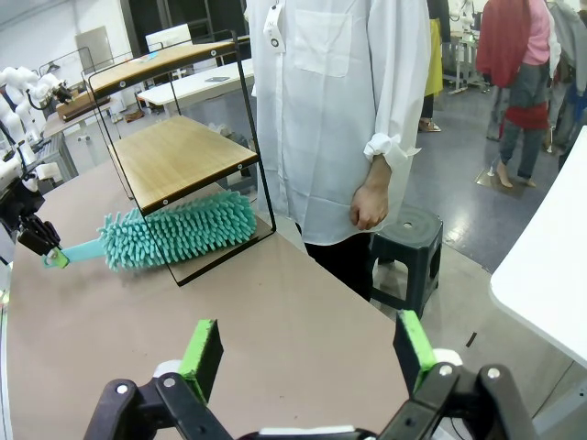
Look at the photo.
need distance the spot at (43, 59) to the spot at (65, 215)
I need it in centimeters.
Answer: That's roughly 516.4 cm.
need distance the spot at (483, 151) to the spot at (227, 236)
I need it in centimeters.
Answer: About 266.7 cm.
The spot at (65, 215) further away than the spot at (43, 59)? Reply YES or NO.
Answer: NO
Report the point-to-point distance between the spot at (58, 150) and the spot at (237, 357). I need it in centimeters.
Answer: That's roughly 216.0 cm.
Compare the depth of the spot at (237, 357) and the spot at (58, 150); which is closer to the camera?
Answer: That's the spot at (237, 357).
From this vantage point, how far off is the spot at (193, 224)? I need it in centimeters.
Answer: Roughly 56.9 cm.
